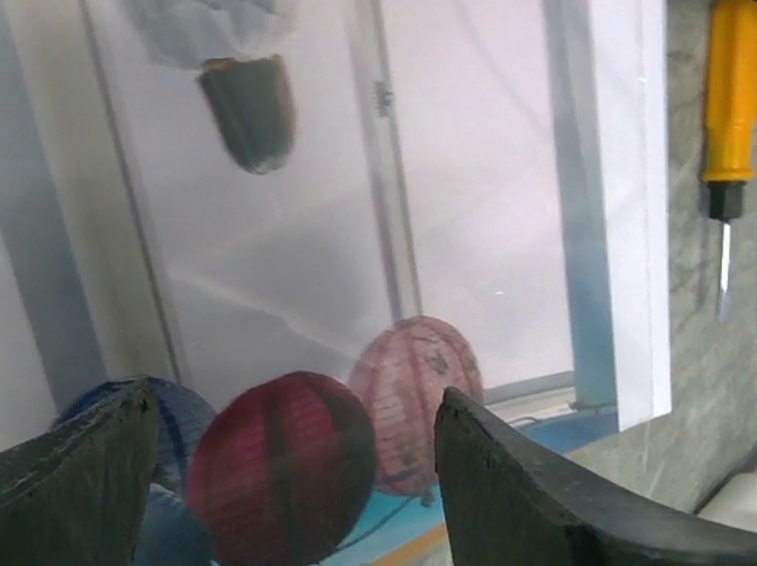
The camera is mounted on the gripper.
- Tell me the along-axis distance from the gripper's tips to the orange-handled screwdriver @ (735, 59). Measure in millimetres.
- 158 millimetres
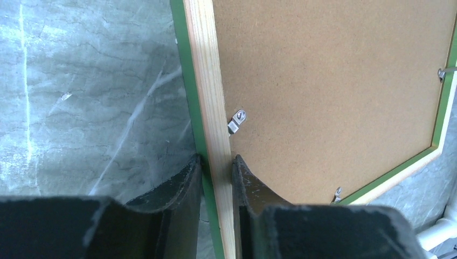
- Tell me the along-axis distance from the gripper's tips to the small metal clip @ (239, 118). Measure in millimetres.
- 21 millimetres
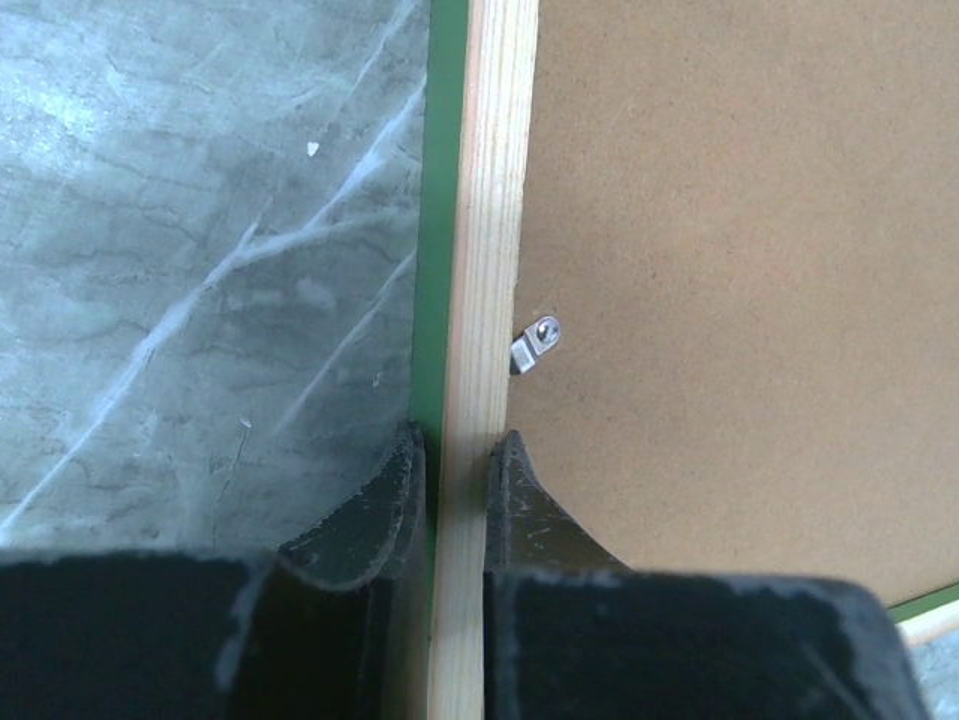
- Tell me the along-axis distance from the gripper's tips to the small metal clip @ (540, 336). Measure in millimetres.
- 21 millimetres
